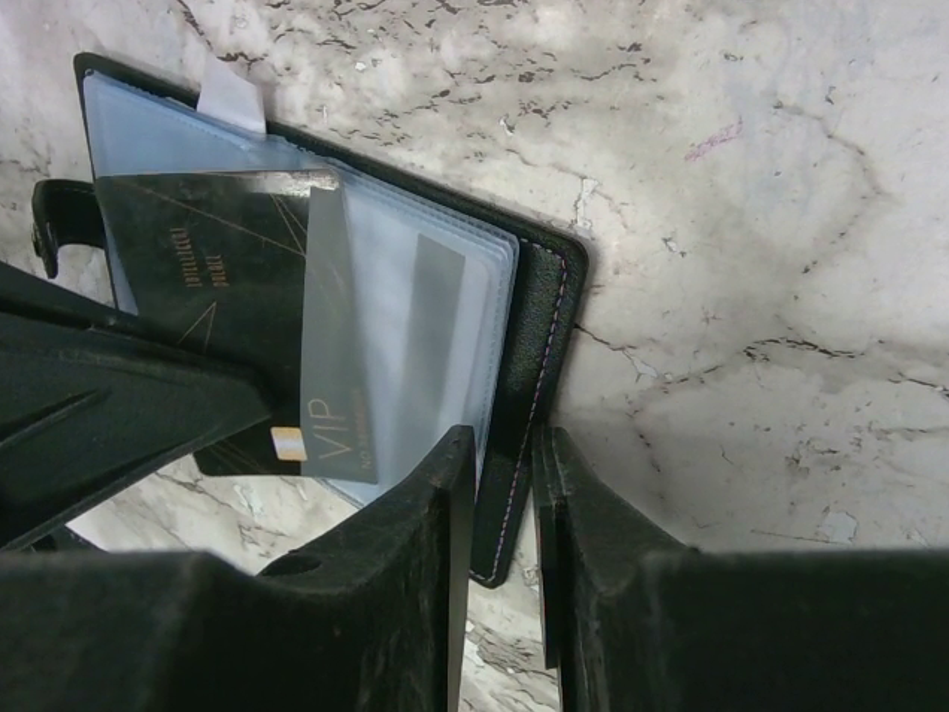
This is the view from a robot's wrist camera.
How far in front of the tool tip does the card holder at 551,272 sit along the tool axis, ignoring sideways offset (millimetres)? -> 16 mm
To get my fingers lined up with the card holder at 551,272, which way and how far do I move sideways (millimetres)? -> 10 mm right
